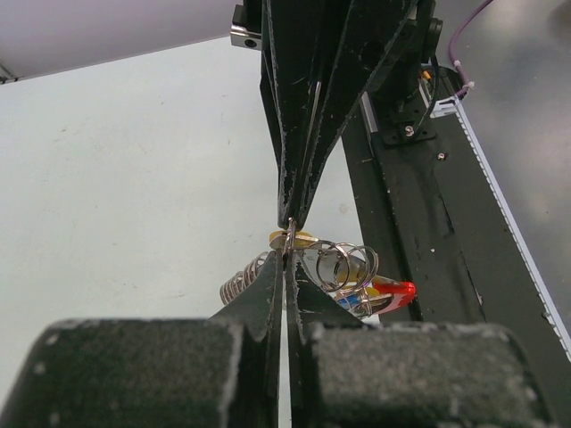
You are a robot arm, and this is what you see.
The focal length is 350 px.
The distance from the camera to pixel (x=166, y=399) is 3.0 centimeters.
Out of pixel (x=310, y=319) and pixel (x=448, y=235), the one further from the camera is pixel (x=448, y=235).
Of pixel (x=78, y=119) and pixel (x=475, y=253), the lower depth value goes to pixel (x=475, y=253).
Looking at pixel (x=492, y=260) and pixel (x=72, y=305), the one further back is pixel (x=72, y=305).
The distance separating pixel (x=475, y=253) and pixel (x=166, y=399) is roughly 41.4 centimeters.
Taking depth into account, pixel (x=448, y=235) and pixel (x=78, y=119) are 63.1 centimeters apart.
